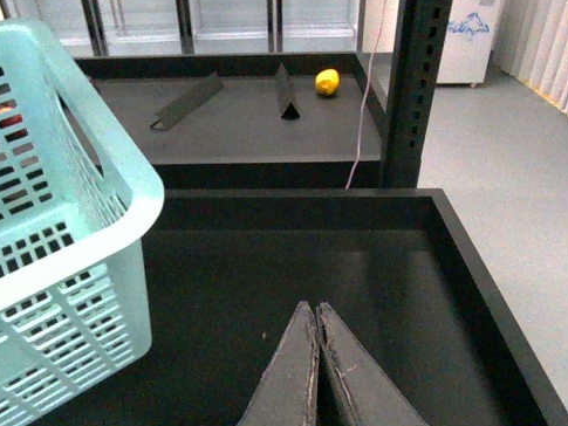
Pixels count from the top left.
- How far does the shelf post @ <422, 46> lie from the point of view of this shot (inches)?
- Roughly 26.4 inches
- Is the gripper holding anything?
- No, the gripper doesn't appear to be holding anything.
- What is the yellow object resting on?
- the dark grey surface at the back
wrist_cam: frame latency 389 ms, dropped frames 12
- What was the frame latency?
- 389 ms
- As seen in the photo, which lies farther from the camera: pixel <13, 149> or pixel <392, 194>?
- Pixel <392, 194>
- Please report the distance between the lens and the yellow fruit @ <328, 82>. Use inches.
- Roughly 51.8 inches
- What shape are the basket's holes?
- rounded, elongated slots
